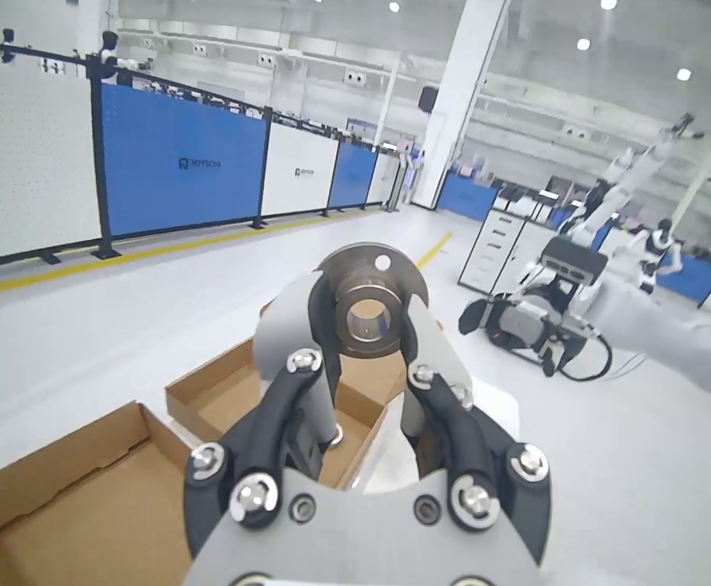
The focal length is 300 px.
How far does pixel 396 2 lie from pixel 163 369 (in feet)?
23.327

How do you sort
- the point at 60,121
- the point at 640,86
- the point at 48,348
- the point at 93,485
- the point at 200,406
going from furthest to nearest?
the point at 640,86, the point at 60,121, the point at 48,348, the point at 200,406, the point at 93,485

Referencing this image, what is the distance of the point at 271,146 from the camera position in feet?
10.102

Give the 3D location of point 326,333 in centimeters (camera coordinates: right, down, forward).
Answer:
(-1.2, 1.6, 11.8)

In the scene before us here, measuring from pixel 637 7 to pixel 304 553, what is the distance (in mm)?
7049

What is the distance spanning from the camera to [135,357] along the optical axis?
1.240 metres

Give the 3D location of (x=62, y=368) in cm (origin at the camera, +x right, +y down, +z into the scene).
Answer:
(-116.4, 30.0, 110.3)

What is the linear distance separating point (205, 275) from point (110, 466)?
1.766 metres

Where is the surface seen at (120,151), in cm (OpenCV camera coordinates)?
(-148.7, -90.0, 181.6)

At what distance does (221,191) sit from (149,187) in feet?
2.129

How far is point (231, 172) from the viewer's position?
104.90 inches

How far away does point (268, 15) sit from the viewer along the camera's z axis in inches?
236.49

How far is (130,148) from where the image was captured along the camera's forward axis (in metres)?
1.860

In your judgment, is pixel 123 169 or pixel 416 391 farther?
pixel 123 169

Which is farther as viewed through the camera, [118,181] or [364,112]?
[364,112]

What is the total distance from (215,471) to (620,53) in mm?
7962

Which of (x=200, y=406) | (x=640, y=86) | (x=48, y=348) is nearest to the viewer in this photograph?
(x=200, y=406)

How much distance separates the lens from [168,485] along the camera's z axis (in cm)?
40.5

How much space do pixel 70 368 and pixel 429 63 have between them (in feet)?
22.542

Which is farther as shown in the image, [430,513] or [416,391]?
[416,391]

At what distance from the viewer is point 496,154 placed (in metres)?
6.412

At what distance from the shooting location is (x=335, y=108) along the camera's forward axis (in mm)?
6385

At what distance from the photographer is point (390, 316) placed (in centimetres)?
13.4
